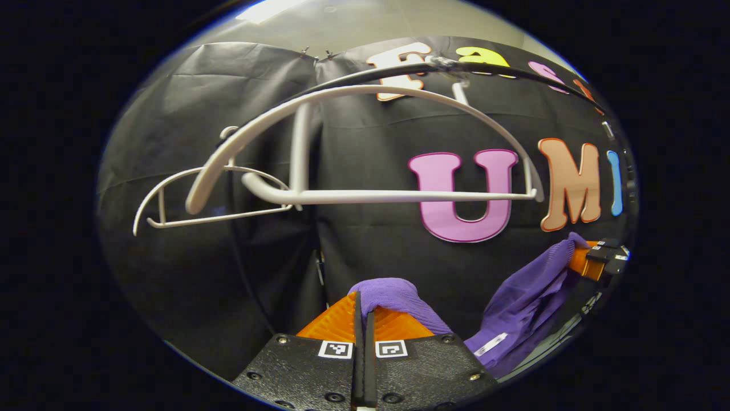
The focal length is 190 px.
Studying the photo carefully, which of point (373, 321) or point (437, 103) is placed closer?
point (373, 321)

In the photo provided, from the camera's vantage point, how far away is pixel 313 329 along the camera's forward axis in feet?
0.253

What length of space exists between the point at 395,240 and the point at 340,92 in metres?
0.459

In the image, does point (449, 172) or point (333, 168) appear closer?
point (449, 172)

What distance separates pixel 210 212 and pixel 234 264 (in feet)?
0.514

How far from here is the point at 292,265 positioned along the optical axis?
0.506m

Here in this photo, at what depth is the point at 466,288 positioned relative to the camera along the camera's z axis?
41.8 centimetres

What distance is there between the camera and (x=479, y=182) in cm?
41.6

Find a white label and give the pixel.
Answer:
(490, 344)

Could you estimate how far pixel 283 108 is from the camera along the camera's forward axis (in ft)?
0.241

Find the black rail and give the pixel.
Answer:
(370, 74)

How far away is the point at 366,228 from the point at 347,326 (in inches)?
17.63

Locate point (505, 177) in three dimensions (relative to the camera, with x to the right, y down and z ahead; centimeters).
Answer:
(36.9, -9.7, 36.7)

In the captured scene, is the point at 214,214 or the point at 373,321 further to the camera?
the point at 214,214

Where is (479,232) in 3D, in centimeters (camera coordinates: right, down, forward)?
(30.0, 6.6, 40.5)

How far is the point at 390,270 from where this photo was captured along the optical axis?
50.5cm

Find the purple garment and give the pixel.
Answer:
(398,297)

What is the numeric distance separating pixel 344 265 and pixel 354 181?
1.036 ft

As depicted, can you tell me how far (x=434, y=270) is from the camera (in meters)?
0.453

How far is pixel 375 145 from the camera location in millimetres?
554
